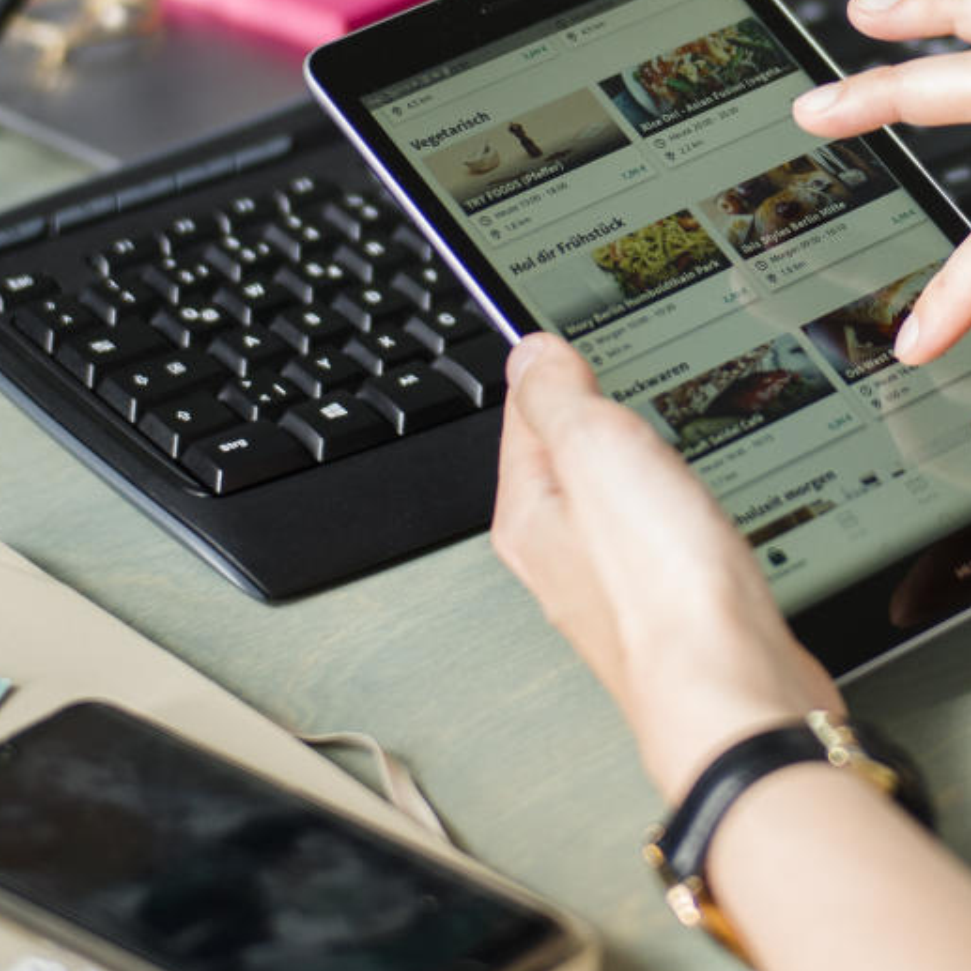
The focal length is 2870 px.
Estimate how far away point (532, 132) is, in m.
0.690
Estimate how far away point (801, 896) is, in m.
0.567
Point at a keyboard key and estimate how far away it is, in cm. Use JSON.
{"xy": [243, 457], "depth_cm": 69.7}
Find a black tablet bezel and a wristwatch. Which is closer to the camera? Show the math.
Black tablet bezel: at (885, 590), depth ≈ 65.6 cm
Wristwatch: at (740, 774), depth ≈ 57.8 cm
Depths: 57.8 < 65.6
Closer to the camera: wristwatch
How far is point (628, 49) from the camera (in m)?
0.710
